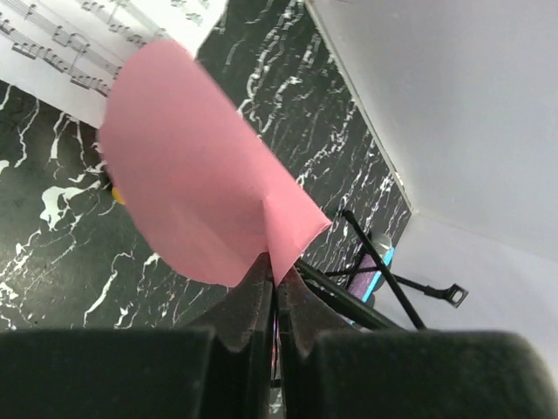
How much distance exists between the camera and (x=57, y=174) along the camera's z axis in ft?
1.03

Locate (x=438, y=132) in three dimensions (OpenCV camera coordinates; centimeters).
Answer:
(27.6, -13.4, 65.2)

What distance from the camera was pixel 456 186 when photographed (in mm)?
809

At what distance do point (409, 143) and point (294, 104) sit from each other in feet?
1.04

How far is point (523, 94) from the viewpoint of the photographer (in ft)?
1.57

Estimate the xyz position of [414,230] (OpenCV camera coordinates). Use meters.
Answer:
(0.391, 0.059, 1.084)

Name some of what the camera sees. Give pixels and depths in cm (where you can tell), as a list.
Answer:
- purple microphone (373, 278)
- white sheet (92, 35): 29.9 cm
- pink music sheet (187, 192)

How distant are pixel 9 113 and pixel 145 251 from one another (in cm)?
18.5

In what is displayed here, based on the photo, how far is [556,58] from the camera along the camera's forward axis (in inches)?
16.03

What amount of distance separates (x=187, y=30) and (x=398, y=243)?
32.68 inches

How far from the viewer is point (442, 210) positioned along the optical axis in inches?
38.49

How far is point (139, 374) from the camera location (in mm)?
31

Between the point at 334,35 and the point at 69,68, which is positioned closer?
the point at 69,68

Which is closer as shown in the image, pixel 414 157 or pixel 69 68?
pixel 69 68

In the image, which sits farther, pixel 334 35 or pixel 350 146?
pixel 350 146

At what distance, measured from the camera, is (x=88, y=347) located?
0.03m

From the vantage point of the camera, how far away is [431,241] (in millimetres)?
1052

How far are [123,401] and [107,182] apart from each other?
1.163 feet
